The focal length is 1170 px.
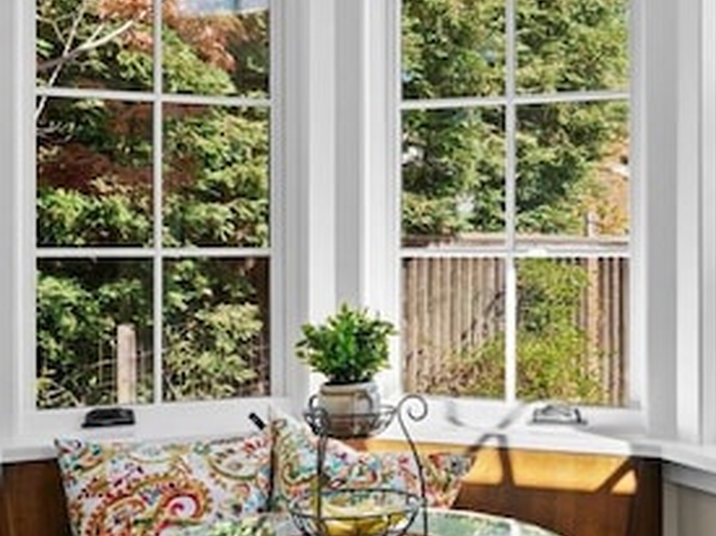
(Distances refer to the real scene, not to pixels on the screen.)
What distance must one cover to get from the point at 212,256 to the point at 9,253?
54 cm

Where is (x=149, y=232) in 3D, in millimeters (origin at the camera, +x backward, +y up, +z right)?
(-3120, 94, -555)

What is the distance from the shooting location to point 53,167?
303cm

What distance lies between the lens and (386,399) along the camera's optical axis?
322 centimetres

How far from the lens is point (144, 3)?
3126 mm

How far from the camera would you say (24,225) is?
2.95m

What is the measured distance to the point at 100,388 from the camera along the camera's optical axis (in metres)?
3.07

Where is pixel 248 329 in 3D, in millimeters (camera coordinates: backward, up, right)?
(-3213, -168, -300)

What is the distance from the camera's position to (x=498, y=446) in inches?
116

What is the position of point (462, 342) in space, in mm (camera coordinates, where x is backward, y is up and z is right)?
(-3184, -202, 284)

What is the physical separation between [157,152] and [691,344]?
147cm

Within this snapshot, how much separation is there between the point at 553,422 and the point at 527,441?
0.13 meters

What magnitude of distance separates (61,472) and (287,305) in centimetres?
77

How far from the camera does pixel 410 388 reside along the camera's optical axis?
325 cm

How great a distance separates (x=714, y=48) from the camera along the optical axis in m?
2.83

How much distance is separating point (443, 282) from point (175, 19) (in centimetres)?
102

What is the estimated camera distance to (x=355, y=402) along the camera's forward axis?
2.91 metres

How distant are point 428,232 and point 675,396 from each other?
0.80m
